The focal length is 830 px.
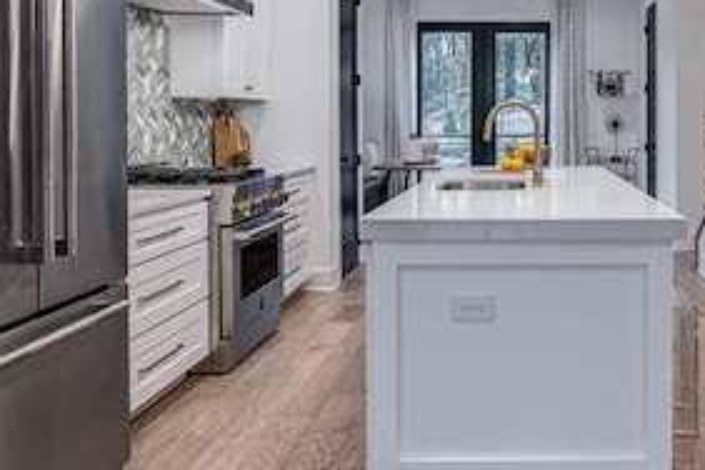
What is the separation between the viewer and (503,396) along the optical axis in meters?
2.45

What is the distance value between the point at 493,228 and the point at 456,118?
294 inches

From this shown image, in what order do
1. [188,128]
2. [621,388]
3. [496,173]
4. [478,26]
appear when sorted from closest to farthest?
[621,388], [496,173], [188,128], [478,26]

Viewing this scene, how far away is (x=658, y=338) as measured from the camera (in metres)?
2.32

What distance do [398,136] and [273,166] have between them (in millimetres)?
4136

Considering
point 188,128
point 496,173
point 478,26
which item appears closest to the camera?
point 496,173

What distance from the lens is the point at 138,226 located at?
11.1 feet

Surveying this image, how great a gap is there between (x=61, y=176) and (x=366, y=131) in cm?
718

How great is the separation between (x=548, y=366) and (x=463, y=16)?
25.1 feet

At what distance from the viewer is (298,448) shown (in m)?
3.19

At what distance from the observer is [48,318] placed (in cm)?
245

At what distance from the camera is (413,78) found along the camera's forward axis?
31.6 feet

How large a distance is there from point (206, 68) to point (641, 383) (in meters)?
3.25

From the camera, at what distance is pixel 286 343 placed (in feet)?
15.1

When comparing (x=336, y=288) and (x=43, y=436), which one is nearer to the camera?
(x=43, y=436)

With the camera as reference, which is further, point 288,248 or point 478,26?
point 478,26

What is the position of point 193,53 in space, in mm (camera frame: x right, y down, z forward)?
(-864, -1026, 4800)

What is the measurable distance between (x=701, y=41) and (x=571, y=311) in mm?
5076

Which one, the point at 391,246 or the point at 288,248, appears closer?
the point at 391,246

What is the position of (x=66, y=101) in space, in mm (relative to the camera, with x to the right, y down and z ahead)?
(-752, -373, 2401)

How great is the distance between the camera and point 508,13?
9257 mm

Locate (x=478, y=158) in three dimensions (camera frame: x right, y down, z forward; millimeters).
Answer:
(1477, -884, 9531)

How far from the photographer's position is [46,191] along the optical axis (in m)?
2.26
